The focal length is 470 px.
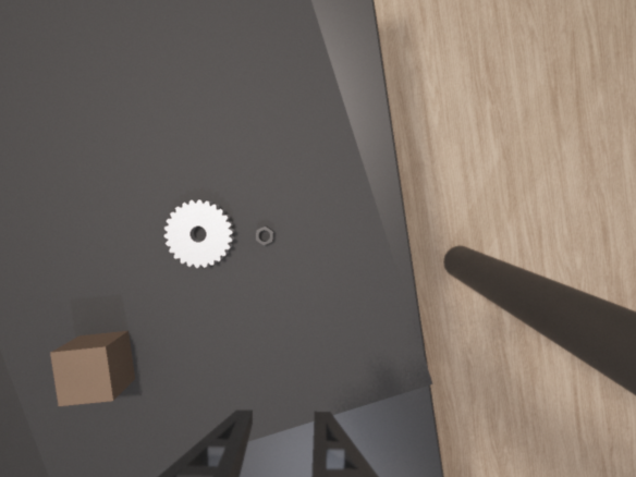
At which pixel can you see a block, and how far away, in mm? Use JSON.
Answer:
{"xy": [93, 368], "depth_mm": 340}

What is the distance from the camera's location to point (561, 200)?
1299 millimetres

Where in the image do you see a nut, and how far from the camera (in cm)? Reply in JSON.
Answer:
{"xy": [258, 235], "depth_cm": 36.3}

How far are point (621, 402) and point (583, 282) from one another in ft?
1.197

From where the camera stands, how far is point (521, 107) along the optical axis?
4.189 feet

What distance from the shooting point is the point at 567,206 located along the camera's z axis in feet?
4.267

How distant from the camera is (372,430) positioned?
1.258ft

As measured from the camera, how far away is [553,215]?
130.3 centimetres

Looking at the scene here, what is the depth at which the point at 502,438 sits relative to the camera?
4.481 ft

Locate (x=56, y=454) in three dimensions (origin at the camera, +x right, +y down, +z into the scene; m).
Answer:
(-0.212, 0.175, 0.388)

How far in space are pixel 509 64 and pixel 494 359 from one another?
814mm

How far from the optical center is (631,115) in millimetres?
1275

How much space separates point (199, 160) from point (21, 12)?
17.2cm

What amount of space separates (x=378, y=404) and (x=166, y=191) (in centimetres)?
23.7

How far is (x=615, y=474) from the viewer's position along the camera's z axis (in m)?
1.372

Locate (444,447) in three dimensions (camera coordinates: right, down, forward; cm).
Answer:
(36.3, 59.8, 137.1)

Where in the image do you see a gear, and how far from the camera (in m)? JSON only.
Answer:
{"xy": [187, 240], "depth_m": 0.358}
